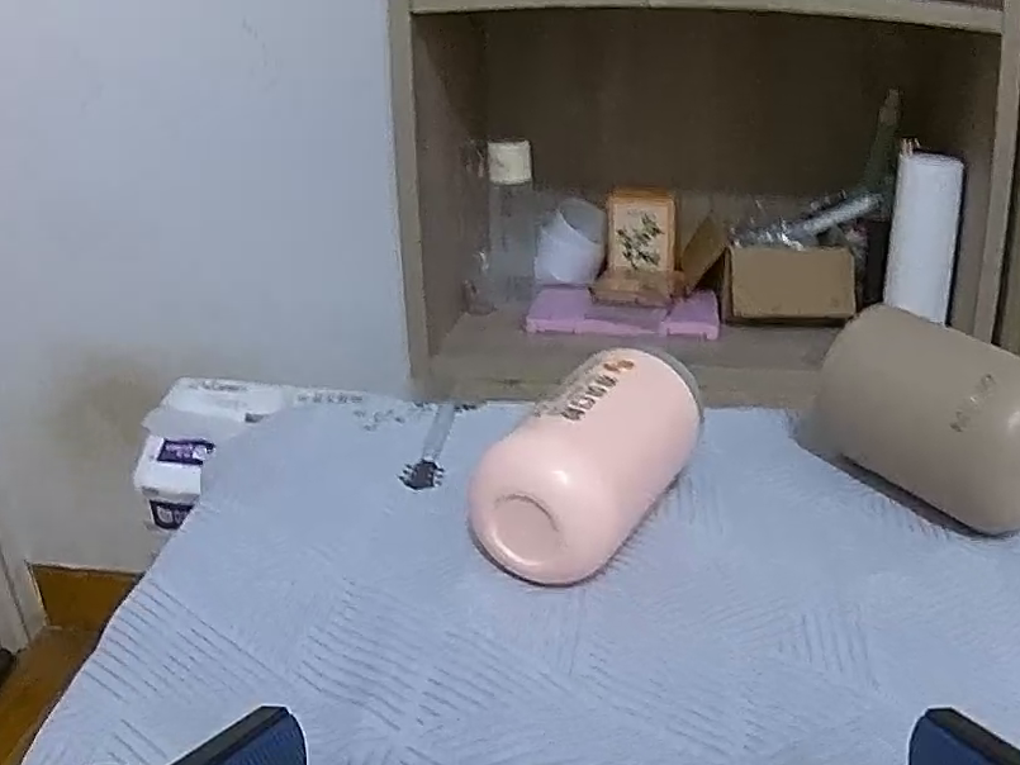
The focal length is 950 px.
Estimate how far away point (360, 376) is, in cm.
120.9
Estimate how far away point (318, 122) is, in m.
1.047
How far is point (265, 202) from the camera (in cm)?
110.2
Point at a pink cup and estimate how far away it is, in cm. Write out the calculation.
Pixel: (580, 484)
Opposite edges: (527, 414), (646, 516)
Apparent size = sqrt((646 - 527)^2 + (516 - 414)^2) = 157 px
True size: about 5.9 cm
Distance = focal length * true size / apparent size = 950 * 5.9 / 157 = 35.7 cm
